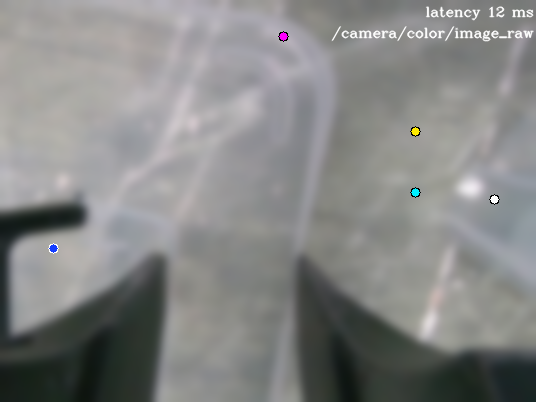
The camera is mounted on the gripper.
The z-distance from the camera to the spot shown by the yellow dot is 19.9 centimetres.
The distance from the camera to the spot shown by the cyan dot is 20.6 centimetres.
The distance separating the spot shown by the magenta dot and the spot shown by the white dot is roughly 12.7 centimetres.
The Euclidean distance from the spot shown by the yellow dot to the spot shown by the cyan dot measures 2.9 centimetres.
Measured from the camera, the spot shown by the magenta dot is 18.6 centimetres away.
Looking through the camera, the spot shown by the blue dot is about 20.1 centimetres away.
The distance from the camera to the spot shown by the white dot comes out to 20.9 centimetres.
